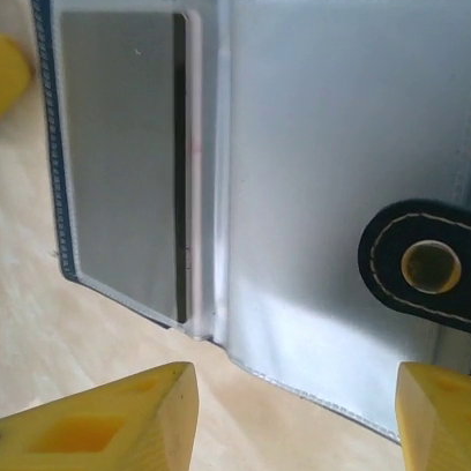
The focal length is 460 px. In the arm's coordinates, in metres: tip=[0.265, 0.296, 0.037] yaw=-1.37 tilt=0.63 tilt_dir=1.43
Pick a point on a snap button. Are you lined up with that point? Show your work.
Snap button: at (432, 266)
Where the gripper would land if it went straight down: (337, 348)
Error right in the picture ≈ 0.023 m
Error up in the picture ≈ 0.028 m
Picture right, in the arm's axes = (cos(yaw), sin(yaw)) = (cos(-1.37), sin(-1.37)) = (0.199, -0.980)
Picture up, in the arm's axes = (-sin(yaw), cos(yaw)) = (0.980, 0.199)
Move = error right × picture right + error up × picture up = 0.023 × (0.199, -0.980) + 0.028 × (0.980, 0.199) = (0.032, -0.017) m
New position = tip + move = (0.265, 0.296) + (0.032, -0.017) = (0.297, 0.279) m
Length of the move = √(0.032² + (-0.017)²) = 0.036 m
Lined up (within 0.02 m)? 0.036 ≥ 0.02, so no
